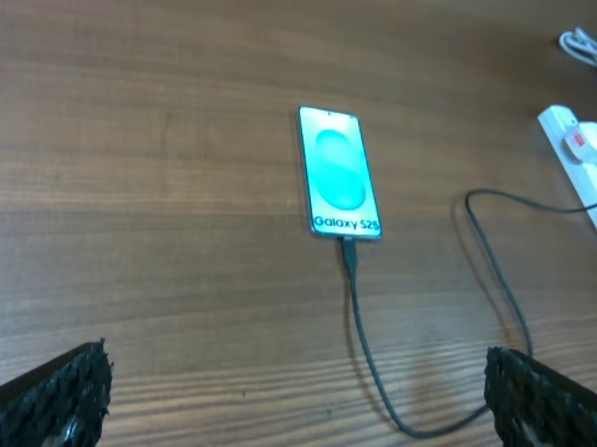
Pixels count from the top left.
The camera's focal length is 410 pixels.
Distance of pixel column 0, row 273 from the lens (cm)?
Maybe 25.5 cm.
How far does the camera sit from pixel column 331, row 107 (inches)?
That's 17.4 in.
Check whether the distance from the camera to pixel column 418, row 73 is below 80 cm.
Yes.
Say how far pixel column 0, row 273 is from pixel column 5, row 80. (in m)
Around 0.166 m.
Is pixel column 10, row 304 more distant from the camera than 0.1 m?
Yes.
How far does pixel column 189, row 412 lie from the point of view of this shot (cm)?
It's about 25.6 cm away.
